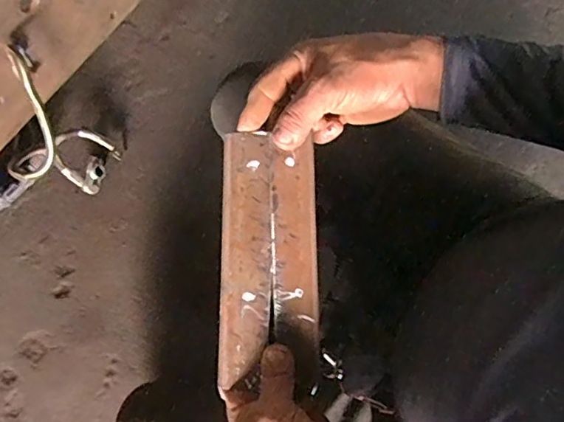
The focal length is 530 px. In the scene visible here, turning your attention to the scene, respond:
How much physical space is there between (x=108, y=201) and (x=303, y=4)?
19.08 inches

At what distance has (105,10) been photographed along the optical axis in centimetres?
59.0

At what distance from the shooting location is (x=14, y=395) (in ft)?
2.447

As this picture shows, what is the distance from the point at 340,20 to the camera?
946mm

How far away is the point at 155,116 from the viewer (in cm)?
85.5

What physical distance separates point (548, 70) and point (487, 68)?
42 millimetres

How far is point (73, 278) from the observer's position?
2.565 feet

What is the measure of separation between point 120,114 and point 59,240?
8.57 inches

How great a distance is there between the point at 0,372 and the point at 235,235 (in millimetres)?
522

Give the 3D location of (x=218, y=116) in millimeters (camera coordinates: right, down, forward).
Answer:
(-77, -116, 647)

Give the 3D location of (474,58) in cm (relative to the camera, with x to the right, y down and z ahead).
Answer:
(14.2, -11.2, 39.0)

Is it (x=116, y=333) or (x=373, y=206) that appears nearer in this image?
(x=373, y=206)

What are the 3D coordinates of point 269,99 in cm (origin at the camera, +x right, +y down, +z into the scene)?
(-1.0, -9.1, 43.2)

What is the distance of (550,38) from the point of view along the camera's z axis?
91.6 cm

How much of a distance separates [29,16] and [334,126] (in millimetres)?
305

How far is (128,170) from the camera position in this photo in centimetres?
82.2

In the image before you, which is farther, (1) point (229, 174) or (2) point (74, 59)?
(2) point (74, 59)

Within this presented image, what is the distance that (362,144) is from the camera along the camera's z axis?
55.1cm

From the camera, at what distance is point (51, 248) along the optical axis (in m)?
0.794

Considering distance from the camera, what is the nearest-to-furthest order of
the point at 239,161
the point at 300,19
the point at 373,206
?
the point at 239,161 < the point at 373,206 < the point at 300,19

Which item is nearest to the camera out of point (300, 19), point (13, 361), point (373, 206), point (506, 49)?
point (506, 49)

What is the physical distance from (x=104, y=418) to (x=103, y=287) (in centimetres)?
18.2

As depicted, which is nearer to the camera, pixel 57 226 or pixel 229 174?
pixel 229 174
